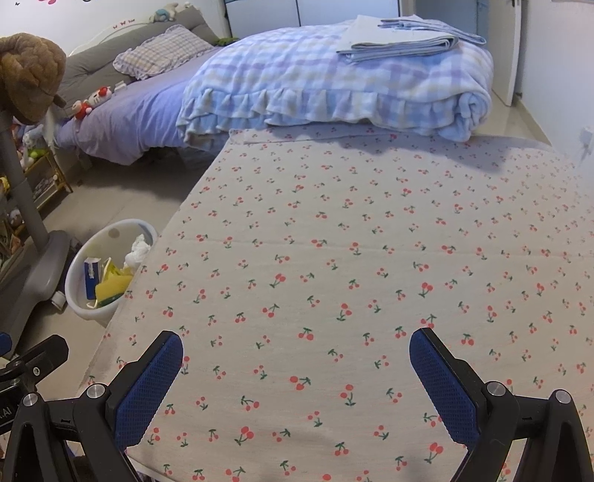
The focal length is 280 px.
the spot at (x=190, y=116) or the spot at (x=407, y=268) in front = spot at (x=407, y=268)
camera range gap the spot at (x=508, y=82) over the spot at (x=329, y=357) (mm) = 1085
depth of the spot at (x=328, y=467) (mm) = 163
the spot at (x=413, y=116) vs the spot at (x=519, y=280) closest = spot at (x=519, y=280)
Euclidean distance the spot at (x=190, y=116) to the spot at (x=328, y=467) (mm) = 694
